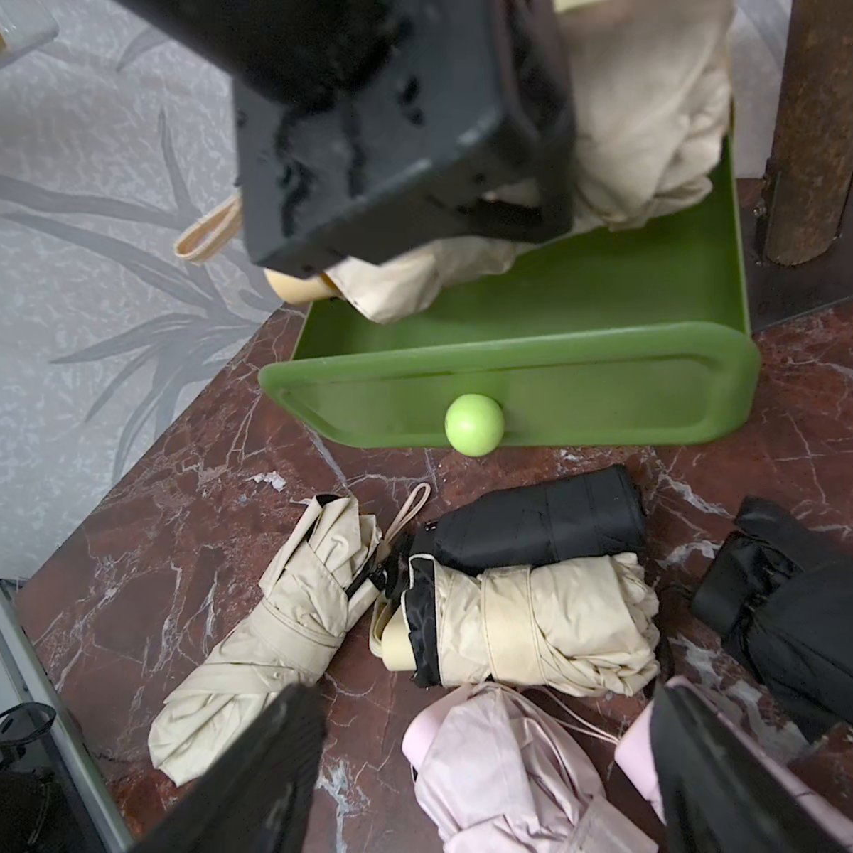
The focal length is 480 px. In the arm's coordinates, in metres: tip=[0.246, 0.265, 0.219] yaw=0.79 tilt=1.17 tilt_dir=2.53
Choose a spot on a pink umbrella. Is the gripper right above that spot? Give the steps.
Pink umbrella: at (504, 767)
Where the gripper would land: (626, 790)
Offset right in the image: about -0.047 m
Offset up in the image: about 0.005 m
Image right, in the arm's axes = (cos(yaw), sin(yaw)) = (cos(0.79), sin(0.79)) = (0.704, 0.710)
Image up, in the arm's axes = (-sin(yaw), cos(yaw)) = (-0.710, 0.704)
Move = offset right * image right + offset up * image up = -0.047 * (0.704, 0.710) + 0.005 * (-0.710, 0.704) = (-0.037, -0.030) m
Goal = tip + move = (0.246, 0.265) + (-0.037, -0.030) = (0.209, 0.235) m
Distance to move = sqrt((-0.037)^2 + (-0.030)^2) = 0.048 m
Lined up (within 0.02 m)? 0.048 >= 0.02, so no
